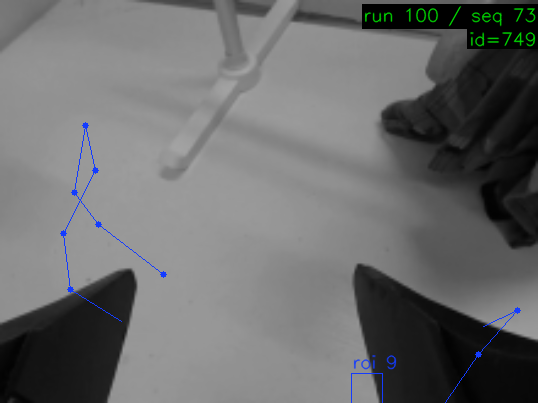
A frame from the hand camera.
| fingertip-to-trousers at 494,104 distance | 21 cm |
